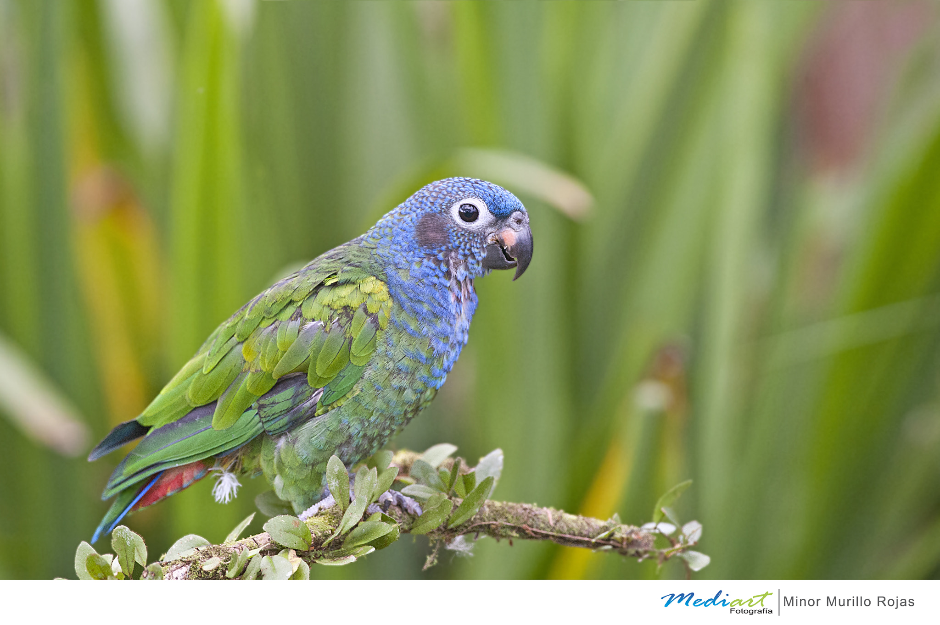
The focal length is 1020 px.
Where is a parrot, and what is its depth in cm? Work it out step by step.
Position in the image: (325, 357)
Opposite edges: (92, 538), (524, 207)
Apparent size = sqrt((524 - 92)^2 + (538 - 207)^2) = 544 px
Real size ≈ 24.5 cm
Depth = focal length * real size / apparent size = 1020 * 24.5 / 544 = 45.9 cm
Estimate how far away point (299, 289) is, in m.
0.464
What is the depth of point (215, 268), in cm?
59.3
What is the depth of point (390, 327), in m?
0.460
